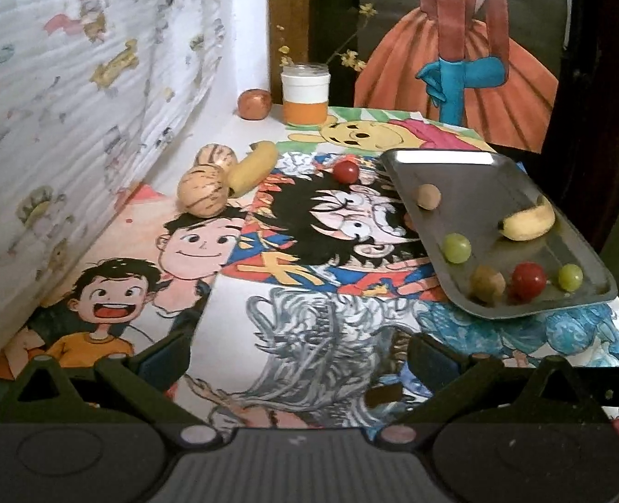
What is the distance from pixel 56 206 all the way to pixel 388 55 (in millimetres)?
823

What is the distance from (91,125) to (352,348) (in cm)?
25.7

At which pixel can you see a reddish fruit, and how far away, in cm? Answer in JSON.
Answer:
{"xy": [254, 104], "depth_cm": 57.7}

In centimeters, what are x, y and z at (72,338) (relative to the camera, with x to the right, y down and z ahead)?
(-16.7, 6.2, 19.2)

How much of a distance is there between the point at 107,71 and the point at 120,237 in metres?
0.154

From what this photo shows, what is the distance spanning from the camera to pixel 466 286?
257mm

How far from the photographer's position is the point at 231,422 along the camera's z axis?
16.3 cm

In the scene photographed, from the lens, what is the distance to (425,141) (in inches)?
20.75

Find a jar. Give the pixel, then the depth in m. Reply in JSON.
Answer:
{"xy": [306, 94], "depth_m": 0.535}

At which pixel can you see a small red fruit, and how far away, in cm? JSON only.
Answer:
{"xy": [346, 171], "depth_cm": 38.4}

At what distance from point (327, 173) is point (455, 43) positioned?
631mm

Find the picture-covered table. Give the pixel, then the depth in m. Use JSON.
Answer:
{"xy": [222, 316], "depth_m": 0.219}

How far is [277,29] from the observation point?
553mm

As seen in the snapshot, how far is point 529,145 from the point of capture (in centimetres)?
83.7

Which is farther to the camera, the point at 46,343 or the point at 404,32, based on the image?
the point at 404,32

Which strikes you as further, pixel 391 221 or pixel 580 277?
pixel 391 221

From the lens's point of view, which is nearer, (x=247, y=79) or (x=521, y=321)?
(x=521, y=321)

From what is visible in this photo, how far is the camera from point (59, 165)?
18.9cm

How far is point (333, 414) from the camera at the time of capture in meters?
0.170

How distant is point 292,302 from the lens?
23.6 cm

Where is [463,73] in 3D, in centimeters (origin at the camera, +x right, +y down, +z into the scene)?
(41.1, -46.9, 74.8)
